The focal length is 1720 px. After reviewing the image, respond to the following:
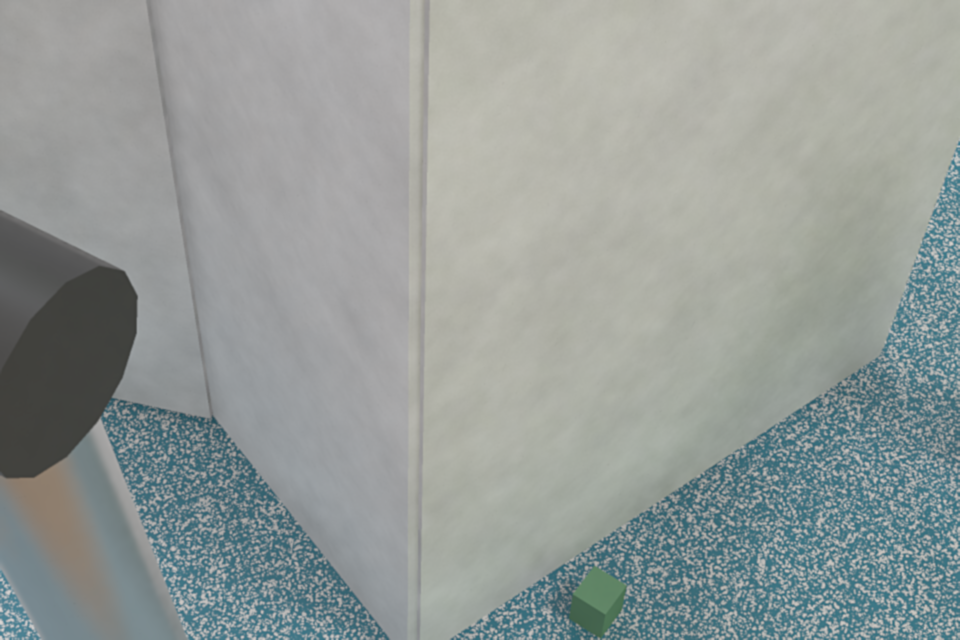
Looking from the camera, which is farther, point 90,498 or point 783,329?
point 783,329

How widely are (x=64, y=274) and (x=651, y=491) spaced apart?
72.0 centimetres

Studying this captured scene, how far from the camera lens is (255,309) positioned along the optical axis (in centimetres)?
105.6

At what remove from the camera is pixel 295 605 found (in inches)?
46.03

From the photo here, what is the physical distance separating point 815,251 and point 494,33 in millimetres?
435

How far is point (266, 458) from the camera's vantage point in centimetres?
119.8

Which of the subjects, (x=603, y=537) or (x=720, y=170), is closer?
(x=720, y=170)

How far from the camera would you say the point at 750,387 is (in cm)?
119.5

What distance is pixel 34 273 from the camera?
546mm

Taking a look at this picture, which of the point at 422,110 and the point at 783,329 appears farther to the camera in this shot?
the point at 783,329

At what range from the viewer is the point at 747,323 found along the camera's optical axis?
3.664 feet

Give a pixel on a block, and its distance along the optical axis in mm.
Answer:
(597,602), 1140 mm

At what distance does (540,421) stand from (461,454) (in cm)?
6.1

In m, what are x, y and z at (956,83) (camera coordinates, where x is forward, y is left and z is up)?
(1.071, -0.297, 0.148)

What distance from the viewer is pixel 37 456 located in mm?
576

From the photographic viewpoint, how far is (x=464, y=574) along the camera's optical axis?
110.1 centimetres

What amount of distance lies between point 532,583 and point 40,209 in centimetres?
41.5

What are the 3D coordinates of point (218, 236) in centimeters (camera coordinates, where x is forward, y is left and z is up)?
(104.8, 16.0, 5.1)
